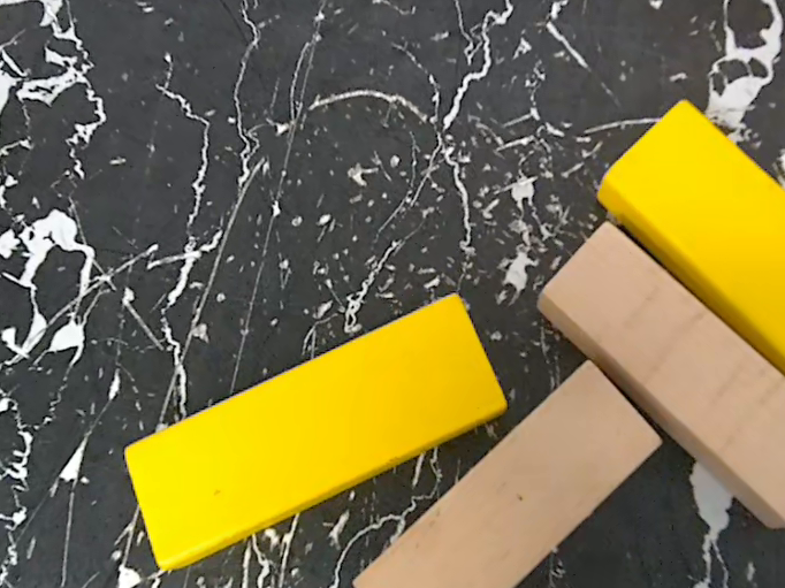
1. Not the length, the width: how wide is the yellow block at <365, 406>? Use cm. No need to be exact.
3 centimeters
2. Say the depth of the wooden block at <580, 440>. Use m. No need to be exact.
0.18 meters
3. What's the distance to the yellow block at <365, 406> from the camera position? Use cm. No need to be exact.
19 centimeters
